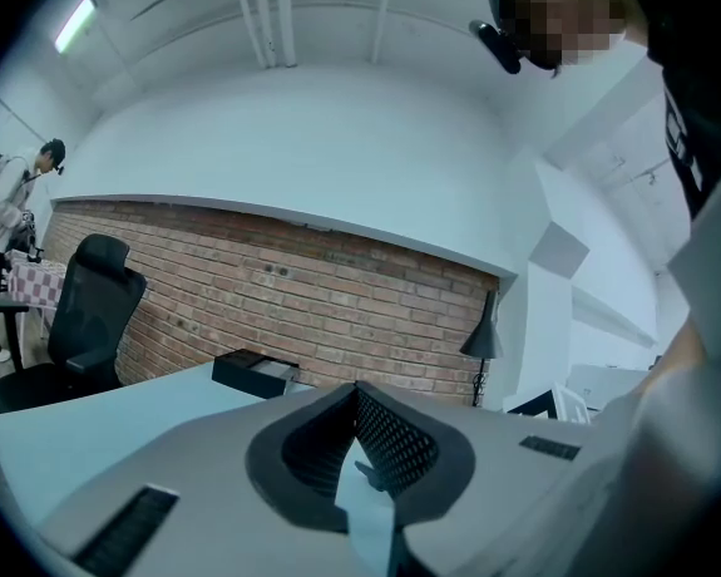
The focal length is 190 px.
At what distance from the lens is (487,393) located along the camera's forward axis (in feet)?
2.507

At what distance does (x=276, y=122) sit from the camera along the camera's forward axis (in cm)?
75.2

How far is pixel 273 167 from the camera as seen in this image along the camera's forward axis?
2.298ft

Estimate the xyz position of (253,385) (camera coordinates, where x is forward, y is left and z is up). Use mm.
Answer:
(491, 323, -297)

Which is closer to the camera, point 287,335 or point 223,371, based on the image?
point 223,371

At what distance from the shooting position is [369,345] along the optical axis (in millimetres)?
756

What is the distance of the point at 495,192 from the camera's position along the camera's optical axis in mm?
829

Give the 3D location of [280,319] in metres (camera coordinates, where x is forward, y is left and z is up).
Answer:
(0.734, 0.329, -0.127)

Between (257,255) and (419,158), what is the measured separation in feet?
2.917

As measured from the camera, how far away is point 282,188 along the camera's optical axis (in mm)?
687

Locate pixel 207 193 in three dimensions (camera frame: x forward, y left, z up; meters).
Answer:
(0.647, 0.678, 0.424)

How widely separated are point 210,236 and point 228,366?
2.127 ft

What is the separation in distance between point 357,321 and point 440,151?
3.183 feet

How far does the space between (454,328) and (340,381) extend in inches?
21.97

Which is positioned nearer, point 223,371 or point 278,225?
point 223,371

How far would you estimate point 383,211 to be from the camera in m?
0.717

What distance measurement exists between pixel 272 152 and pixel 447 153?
0.878 m

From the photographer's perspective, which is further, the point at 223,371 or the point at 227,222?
the point at 227,222

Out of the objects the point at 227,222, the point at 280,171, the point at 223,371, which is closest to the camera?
the point at 223,371

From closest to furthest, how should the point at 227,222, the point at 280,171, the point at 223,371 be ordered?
the point at 223,371 → the point at 280,171 → the point at 227,222

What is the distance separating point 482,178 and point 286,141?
1018 mm

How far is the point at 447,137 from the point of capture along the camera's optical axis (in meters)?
0.862

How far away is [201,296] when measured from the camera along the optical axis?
704 mm
